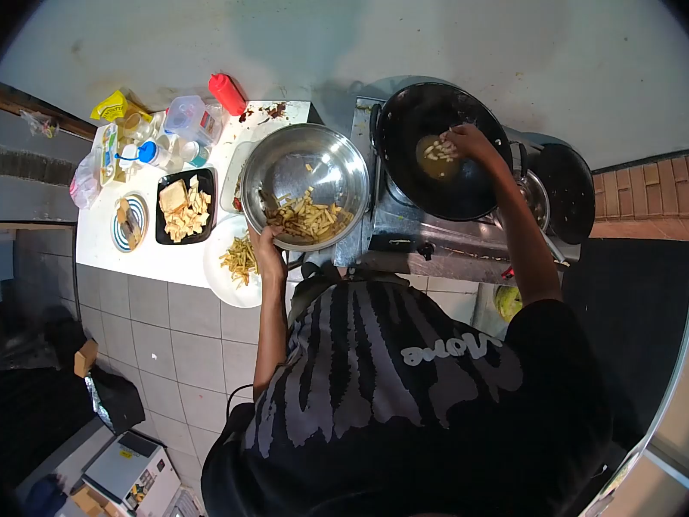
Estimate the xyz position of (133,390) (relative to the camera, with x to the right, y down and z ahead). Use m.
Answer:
(-1.744, 1.054, 1.446)

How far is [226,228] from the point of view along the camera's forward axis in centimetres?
70.1

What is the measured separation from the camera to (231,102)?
633 millimetres

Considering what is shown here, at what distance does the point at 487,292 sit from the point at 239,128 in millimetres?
1482

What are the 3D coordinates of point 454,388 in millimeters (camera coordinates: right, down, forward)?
(93, 111, 193)

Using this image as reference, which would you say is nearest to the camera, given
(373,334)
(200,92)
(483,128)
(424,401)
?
(424,401)

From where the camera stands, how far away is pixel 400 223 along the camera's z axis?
1.920 feet

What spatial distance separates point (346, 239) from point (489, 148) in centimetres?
43.3

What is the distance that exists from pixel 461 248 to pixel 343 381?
500mm

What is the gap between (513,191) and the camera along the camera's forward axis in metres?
0.348

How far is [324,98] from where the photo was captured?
679 mm

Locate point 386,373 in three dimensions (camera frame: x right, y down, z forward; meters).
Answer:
(0.040, 0.111, 0.237)

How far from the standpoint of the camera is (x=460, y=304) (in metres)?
1.512

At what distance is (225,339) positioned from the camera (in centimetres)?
147.5

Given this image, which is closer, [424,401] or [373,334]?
[424,401]

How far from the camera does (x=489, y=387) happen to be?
7.14 inches

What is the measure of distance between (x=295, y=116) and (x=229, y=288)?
54.1cm

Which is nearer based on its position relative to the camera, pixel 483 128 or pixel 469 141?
pixel 469 141

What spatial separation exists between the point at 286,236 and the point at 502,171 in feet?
1.354

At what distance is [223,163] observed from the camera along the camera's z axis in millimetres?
712

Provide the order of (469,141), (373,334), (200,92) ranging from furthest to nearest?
(200,92) → (469,141) → (373,334)

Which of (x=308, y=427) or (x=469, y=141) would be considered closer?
(x=308, y=427)

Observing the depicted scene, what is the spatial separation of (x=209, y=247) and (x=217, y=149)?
305 millimetres
